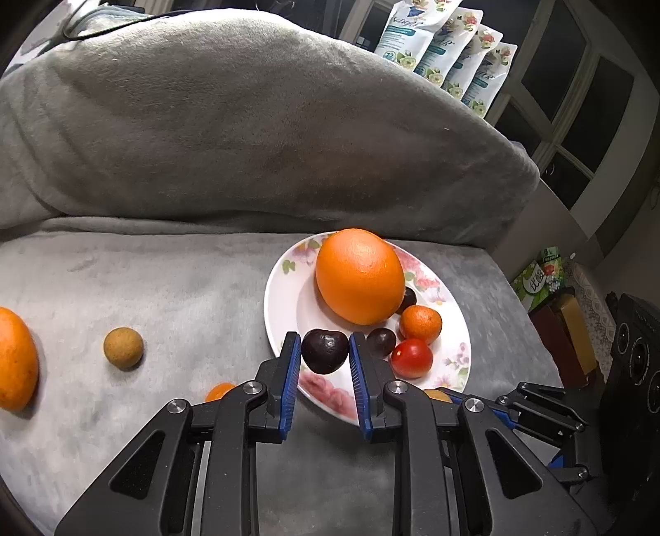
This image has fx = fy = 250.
The width of the large orange fruit near (361, 281) is 0.063 metres.
Along the camera's viewing axis, the large orange fruit near (361, 281) is 0.171 metres out.
